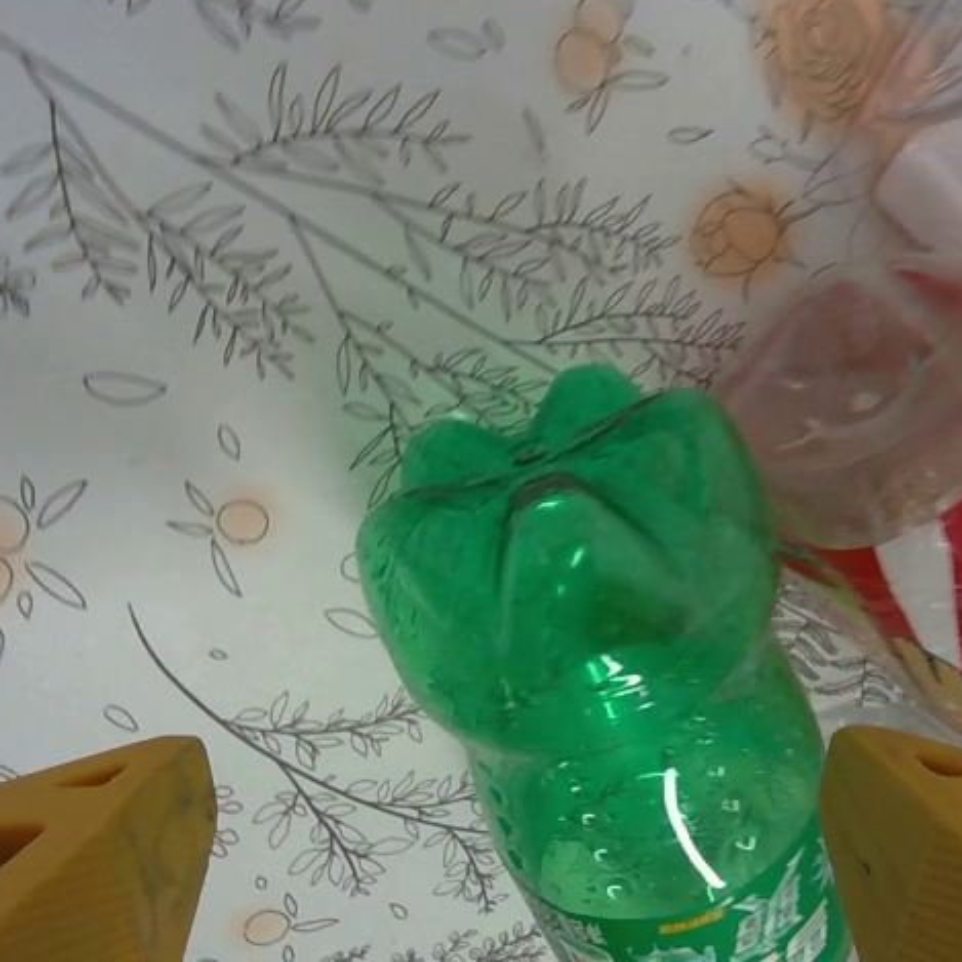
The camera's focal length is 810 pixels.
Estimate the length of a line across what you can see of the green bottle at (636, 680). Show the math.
Real size: about 5.3 cm
Edges: (442, 724), (781, 649)
Size in the image = sqrt((781 - 442)^2 + (724 - 649)^2) = 347 px
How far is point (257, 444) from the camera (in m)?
0.137
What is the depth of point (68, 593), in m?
0.133
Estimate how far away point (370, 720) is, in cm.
16.0
